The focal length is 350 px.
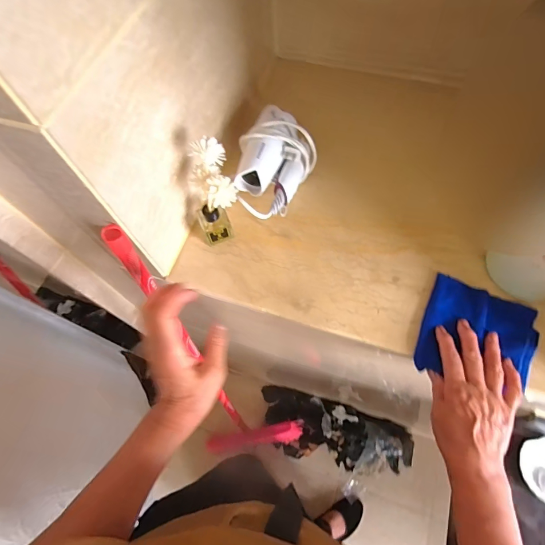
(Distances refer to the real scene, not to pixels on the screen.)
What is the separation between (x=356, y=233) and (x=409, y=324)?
0.492 feet

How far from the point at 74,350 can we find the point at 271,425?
649mm

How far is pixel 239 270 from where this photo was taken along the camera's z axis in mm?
508

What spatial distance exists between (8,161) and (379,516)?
47.64 inches

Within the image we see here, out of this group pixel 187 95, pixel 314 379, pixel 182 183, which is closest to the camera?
pixel 187 95

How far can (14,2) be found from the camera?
0.217 meters

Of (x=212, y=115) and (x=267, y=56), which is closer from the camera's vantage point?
(x=212, y=115)

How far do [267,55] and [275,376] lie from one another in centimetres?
91.5

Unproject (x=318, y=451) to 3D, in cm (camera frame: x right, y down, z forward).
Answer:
(14.2, 56.0, 109.0)

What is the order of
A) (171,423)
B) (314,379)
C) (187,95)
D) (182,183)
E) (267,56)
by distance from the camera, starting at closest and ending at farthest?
1. (171,423)
2. (187,95)
3. (182,183)
4. (267,56)
5. (314,379)

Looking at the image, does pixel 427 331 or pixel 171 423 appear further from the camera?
pixel 427 331

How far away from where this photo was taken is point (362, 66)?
63.6cm

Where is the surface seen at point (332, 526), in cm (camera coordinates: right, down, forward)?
(16.6, 70.3, 96.7)

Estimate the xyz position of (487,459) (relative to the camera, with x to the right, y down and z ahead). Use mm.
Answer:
(224, 195, 363)

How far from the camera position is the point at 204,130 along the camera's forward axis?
1.598 feet

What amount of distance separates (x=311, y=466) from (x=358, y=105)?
101.3 cm

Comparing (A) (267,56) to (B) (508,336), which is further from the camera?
(A) (267,56)

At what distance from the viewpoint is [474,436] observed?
0.374m

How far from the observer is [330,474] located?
3.508ft

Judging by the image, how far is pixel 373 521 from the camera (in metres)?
1.019

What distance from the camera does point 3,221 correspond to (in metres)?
0.433

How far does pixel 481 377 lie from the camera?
40.6cm

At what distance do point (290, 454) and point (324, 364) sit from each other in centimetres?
29.6
